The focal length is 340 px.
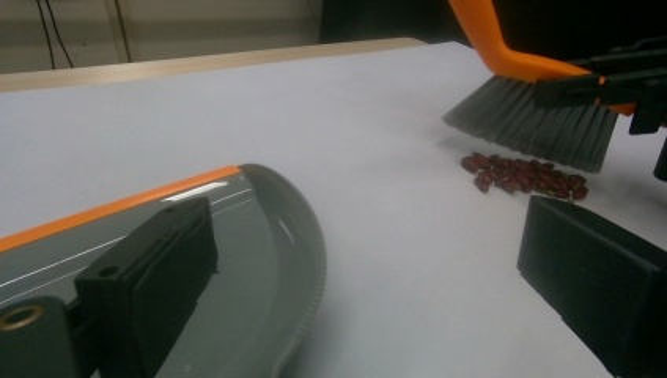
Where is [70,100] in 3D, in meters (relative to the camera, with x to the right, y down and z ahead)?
(-0.224, -0.076, 0.288)

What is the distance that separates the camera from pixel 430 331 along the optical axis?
0.559 ft

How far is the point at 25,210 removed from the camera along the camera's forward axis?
19.1 centimetres

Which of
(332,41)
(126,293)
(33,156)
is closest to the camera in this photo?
(126,293)

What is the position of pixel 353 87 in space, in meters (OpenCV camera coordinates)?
(0.023, -0.120, 0.401)

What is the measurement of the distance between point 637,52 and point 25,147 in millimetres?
454

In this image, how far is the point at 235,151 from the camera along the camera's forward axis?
0.266 metres

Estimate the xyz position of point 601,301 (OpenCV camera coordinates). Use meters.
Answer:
(0.053, 0.022, 0.067)

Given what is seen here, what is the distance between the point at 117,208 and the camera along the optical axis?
0.195 meters

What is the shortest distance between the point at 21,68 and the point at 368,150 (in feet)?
4.231

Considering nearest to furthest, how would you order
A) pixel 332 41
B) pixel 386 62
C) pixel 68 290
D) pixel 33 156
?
pixel 68 290, pixel 33 156, pixel 386 62, pixel 332 41

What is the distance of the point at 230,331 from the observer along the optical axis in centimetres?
15.5

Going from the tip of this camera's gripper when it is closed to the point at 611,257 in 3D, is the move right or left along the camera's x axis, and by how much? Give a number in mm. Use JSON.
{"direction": "right", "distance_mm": 43}

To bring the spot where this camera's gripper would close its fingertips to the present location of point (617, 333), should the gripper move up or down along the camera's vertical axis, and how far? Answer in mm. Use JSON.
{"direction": "down", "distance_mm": 19}

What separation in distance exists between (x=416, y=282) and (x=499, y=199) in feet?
0.398

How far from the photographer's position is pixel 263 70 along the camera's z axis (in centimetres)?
39.7

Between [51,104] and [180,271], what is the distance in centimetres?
29.8

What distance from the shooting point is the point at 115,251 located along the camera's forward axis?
0.065 meters

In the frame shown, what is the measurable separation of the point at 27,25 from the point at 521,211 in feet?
4.534

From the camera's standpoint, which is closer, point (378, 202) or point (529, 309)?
point (529, 309)

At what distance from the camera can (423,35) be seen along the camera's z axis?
1174 mm

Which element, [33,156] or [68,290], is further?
[33,156]

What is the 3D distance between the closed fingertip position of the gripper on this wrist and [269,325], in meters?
0.083

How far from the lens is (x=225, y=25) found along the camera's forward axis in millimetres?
1417

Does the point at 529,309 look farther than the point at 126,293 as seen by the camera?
Yes

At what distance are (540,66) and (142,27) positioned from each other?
139.8cm

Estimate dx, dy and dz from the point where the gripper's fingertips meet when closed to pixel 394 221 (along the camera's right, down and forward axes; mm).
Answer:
(31, 14, 117)
